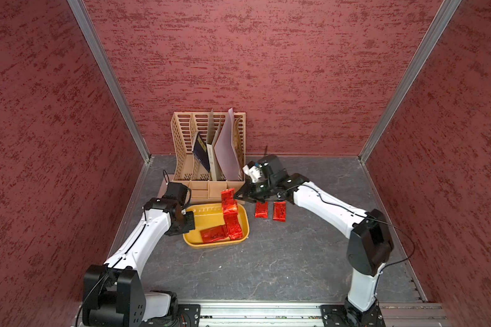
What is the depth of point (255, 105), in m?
1.032
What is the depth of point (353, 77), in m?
0.928
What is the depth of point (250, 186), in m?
0.753
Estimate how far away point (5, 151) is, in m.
0.530
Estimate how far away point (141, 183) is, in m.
1.159
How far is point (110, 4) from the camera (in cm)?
74.1
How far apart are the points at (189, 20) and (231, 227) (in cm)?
75.4
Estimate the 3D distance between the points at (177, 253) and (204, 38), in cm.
81.3
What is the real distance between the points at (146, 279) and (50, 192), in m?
0.428
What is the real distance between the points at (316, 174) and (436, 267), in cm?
58.0
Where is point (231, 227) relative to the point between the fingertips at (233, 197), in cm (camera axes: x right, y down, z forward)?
-1.3, 12.3, 6.7
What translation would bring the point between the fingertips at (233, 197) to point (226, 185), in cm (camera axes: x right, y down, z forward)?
-4.2, -3.7, 17.2
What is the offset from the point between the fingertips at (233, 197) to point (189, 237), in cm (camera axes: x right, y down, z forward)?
-17.0, 15.7, 3.6
